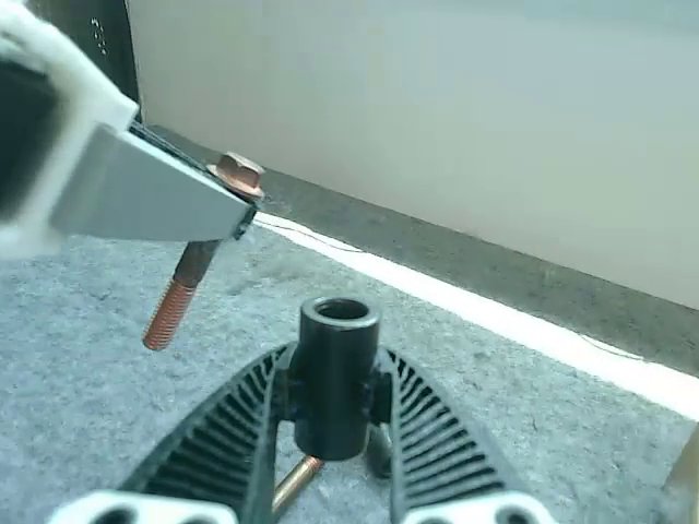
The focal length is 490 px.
Question: Can you estimate how long the short black cylindrical sleeve is?
[1] 2.1 centimetres
[2] 13.0 centimetres
[3] 7.1 centimetres
[4] 3.8 centimetres
Answer: [4]

Question: check: width of the short black cylindrical sleeve < 0.8 centimetres?
[1] No
[2] Yes
Answer: [1]

Question: Please report the distance between the lens and the short black cylindrical sleeve.
[1] 15.3 centimetres
[2] 10.5 centimetres
Answer: [2]

